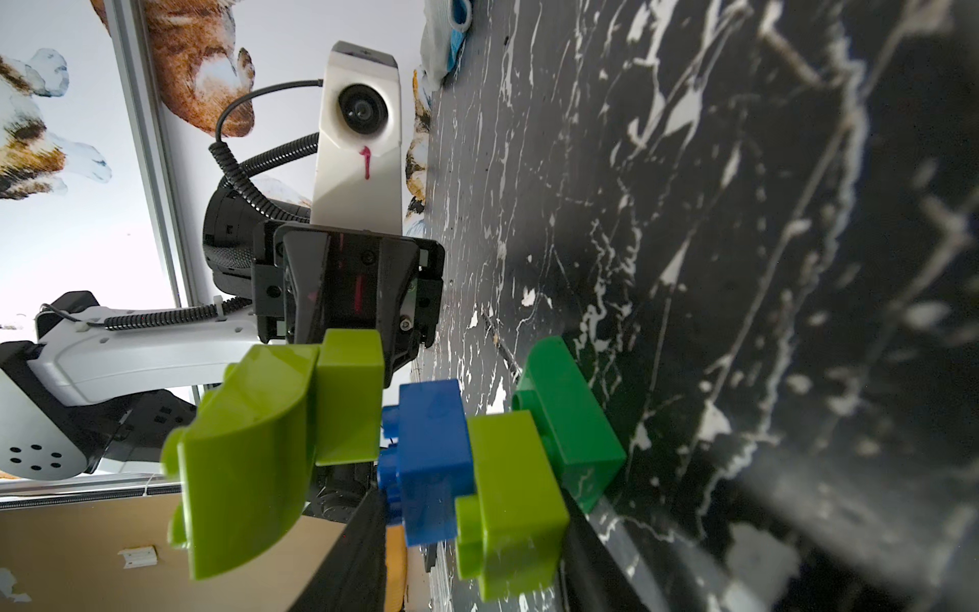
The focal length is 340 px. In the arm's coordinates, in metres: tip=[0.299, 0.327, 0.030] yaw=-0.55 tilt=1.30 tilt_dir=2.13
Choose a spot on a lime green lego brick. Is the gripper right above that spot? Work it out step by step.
Lime green lego brick: pixel (511, 519)
Spot straight below the gripper: (568, 490)
Offset right in the image ≈ 0.029 m (measured in the arm's xy plane; from this camera angle, the point appears left of the landing spot)
Offset up in the image ≈ 0.014 m (measured in the arm's xy plane; from this camera angle, the point appears below the landing spot)
Image right, in the arm's axes = (cos(yaw), sin(yaw)) = (cos(-0.55), sin(-0.55)) = (0.853, -0.523)
Image up, in the arm's axes = (-sin(yaw), cos(yaw)) = (0.523, 0.853)
Move = offset right × image right + offset up × image up = 0.029 × (0.853, -0.523) + 0.014 × (0.523, 0.853) = (0.032, -0.003) m
Goal = tip + move = (0.299, 0.327) + (0.032, -0.003) = (0.331, 0.324) m
Length of the move = √(0.032² + (-0.003)²) = 0.032 m
Lined up (within 0.02 m)? 0.032 ≥ 0.02, so no
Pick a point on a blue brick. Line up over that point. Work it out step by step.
Blue brick: pixel (423, 466)
Spot straight below the gripper: (568, 490)
Offset right in the image ≈ 0.017 m (measured in the arm's xy plane; from this camera angle, the point appears left of the landing spot)
Offset up in the image ≈ 0.020 m
Image right, in the arm's axes = (cos(yaw), sin(yaw)) = (cos(-0.55), sin(-0.55)) = (0.853, -0.523)
Image up, in the arm's axes = (-sin(yaw), cos(yaw)) = (0.523, 0.853)
Move = offset right × image right + offset up × image up = 0.017 × (0.853, -0.523) + 0.020 × (0.523, 0.853) = (0.025, 0.008) m
Goal = tip + move = (0.299, 0.327) + (0.025, 0.008) = (0.324, 0.335) m
Length of the move = √(0.025² + 0.008²) = 0.026 m
Lined up to begin with (within 0.02 m)? 0.026 ≥ 0.02, so no
